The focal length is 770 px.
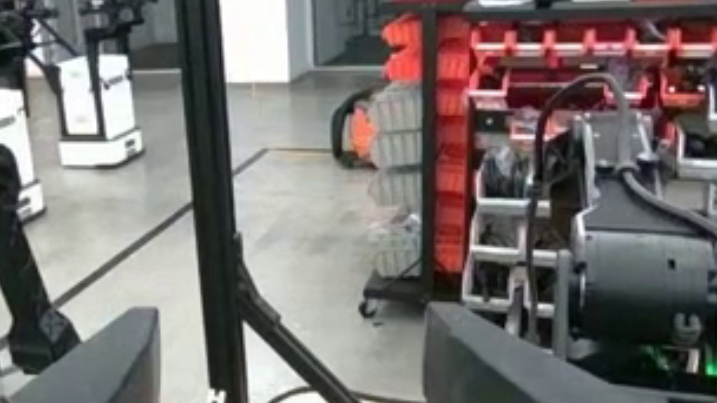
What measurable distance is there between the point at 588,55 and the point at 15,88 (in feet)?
11.175

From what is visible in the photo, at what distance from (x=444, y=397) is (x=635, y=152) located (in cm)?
44.2

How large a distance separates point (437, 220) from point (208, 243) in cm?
218.5

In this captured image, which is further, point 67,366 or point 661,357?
point 661,357

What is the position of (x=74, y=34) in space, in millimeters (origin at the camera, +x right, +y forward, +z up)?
(-2072, 5311, 1230)

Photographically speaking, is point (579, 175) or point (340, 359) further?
point (340, 359)

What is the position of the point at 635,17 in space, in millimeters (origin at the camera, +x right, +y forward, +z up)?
(728, 2217, 495)

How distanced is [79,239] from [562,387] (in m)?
4.236

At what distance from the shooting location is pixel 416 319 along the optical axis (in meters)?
3.109

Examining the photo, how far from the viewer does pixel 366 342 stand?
2952 millimetres

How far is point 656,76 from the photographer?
2.293 meters

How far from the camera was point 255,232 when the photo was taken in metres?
4.120

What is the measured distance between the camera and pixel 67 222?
427.2cm

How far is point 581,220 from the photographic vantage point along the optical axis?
0.440m

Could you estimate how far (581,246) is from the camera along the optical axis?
0.424 metres

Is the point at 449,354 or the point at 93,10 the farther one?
the point at 93,10

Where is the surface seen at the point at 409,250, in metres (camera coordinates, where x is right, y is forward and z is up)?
(0.191, 3.188, -0.202)

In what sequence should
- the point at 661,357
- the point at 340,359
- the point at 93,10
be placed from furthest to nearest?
the point at 93,10 → the point at 340,359 → the point at 661,357

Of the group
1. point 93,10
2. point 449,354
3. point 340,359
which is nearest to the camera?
point 449,354

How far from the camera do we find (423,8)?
2.735m

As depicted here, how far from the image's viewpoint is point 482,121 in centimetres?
255.8

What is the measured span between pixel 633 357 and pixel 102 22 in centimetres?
535.7
